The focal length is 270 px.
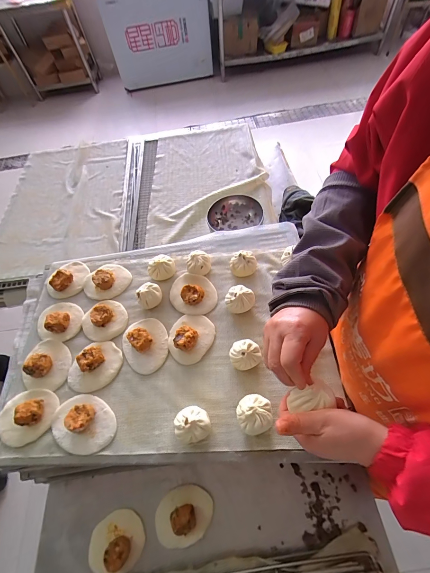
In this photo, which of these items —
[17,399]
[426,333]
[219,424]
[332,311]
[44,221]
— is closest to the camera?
[426,333]

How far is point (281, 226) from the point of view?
64.4 centimetres

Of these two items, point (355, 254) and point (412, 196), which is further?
point (355, 254)

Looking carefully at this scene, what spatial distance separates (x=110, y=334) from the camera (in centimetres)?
54.0

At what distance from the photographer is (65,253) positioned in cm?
76.4

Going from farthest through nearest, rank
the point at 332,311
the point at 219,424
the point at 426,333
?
the point at 219,424, the point at 332,311, the point at 426,333

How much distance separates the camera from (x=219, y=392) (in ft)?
1.529

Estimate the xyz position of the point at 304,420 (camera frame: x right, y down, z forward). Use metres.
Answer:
(0.098, 0.146, 0.295)

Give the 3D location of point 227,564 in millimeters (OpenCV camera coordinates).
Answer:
(20, 450, 437)

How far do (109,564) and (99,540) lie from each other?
2.00 inches

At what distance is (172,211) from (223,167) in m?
0.236

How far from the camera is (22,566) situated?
125.9 centimetres

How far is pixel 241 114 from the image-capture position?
240.1cm

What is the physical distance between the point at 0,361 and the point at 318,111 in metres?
2.827

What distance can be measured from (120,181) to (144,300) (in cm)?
55.5

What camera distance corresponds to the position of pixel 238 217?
740 millimetres

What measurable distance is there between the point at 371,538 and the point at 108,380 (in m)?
0.516

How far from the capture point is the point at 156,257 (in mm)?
583

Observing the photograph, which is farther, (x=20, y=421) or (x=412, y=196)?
(x=20, y=421)

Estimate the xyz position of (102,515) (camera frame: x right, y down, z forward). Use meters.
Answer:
(-0.209, 0.426, 0.501)

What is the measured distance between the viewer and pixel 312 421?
293 millimetres

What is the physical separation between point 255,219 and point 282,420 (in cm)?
53.2
